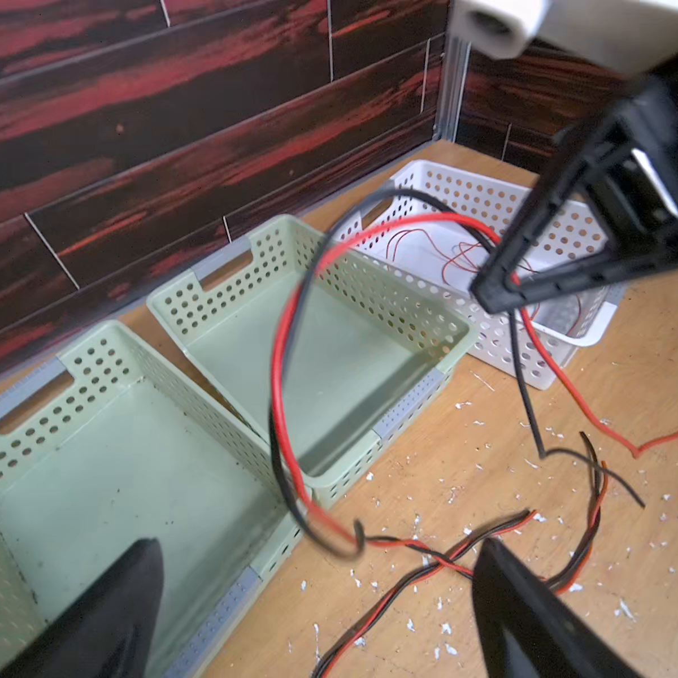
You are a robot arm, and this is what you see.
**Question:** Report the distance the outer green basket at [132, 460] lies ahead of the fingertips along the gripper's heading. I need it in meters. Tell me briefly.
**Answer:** The outer green basket at [132, 460]: 0.242 meters.

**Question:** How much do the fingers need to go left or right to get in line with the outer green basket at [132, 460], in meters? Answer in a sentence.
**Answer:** It's 0.184 meters left.

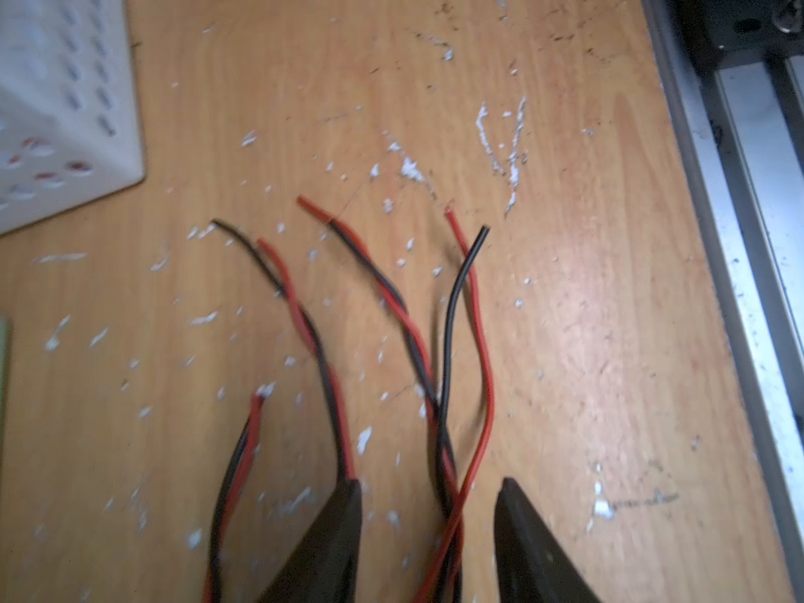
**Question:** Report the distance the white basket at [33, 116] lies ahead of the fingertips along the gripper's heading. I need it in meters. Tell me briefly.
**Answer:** The white basket: 0.086 meters.

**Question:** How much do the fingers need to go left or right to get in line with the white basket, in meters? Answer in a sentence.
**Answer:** It's 0.147 meters left.

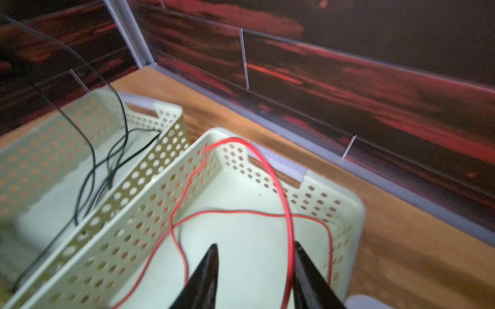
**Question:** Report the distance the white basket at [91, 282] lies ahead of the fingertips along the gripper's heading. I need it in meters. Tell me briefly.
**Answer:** The white basket at [91, 282]: 0.040 meters.

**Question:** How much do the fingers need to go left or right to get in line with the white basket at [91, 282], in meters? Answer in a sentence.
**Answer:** It's 0.161 meters left.

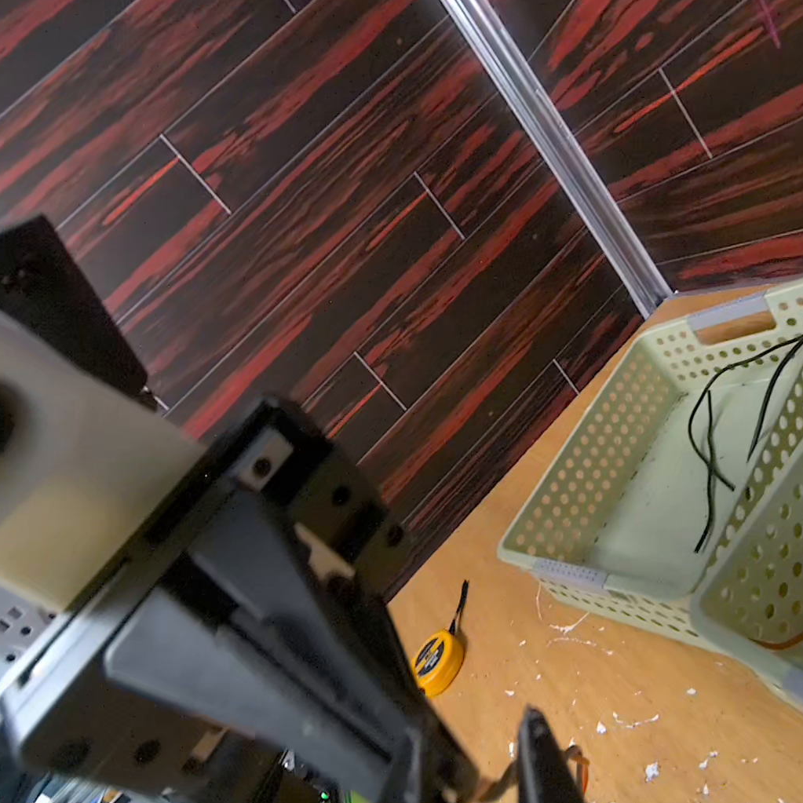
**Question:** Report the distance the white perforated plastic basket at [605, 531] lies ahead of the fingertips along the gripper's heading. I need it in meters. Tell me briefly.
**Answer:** The white perforated plastic basket at [605, 531]: 0.358 meters.

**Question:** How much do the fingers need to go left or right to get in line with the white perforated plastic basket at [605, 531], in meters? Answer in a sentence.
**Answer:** It's 0.135 meters right.

